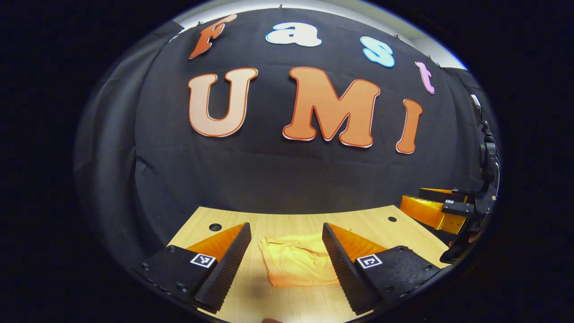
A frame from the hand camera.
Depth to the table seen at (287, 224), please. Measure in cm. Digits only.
57.3
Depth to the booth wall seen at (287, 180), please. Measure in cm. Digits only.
58.0
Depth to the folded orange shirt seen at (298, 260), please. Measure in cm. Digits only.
35.6
